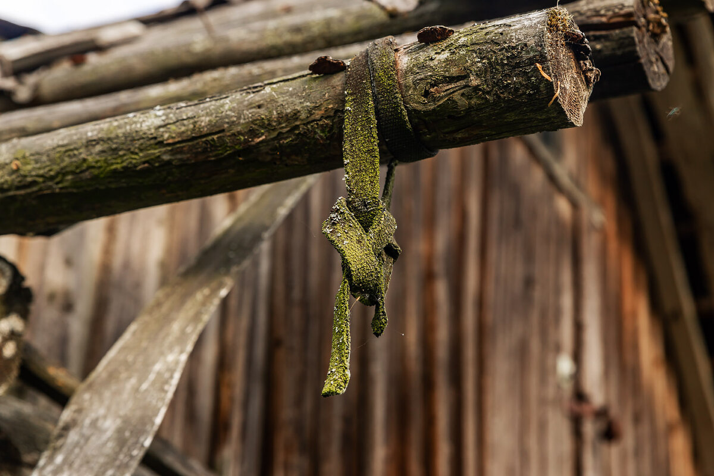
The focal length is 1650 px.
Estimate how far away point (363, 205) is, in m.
1.258
